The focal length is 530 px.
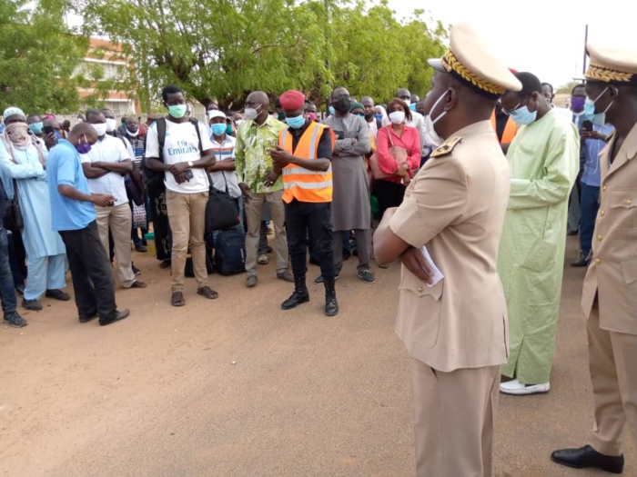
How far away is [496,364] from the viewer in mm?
1866

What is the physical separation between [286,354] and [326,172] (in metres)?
1.82

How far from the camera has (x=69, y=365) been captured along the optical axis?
4215 mm

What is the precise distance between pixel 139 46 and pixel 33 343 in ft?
30.0

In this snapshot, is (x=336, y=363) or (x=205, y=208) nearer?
(x=336, y=363)

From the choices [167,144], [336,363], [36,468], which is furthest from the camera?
[167,144]

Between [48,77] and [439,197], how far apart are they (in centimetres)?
2682

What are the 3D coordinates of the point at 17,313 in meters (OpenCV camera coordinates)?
(-2.99, 0.74, 5.23)

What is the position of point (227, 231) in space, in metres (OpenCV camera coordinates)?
(-1.11, -0.09, 6.39)

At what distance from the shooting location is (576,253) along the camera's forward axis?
21.7 feet

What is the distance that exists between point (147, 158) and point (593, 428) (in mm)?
4585

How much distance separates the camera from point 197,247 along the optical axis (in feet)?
18.6

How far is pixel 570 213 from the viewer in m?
7.35

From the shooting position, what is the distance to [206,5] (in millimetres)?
11828

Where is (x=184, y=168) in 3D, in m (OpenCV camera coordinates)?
(-1.36, -0.71, 5.34)

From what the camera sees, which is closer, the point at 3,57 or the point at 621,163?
the point at 621,163

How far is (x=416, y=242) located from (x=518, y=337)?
199 centimetres

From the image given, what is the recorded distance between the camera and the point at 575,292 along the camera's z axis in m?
5.36

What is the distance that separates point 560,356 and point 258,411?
2306mm

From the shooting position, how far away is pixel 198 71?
12.3 m

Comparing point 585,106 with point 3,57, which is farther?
point 3,57

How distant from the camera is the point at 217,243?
6359 millimetres

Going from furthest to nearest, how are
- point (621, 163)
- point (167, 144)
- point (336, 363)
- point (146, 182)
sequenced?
point (146, 182), point (167, 144), point (336, 363), point (621, 163)
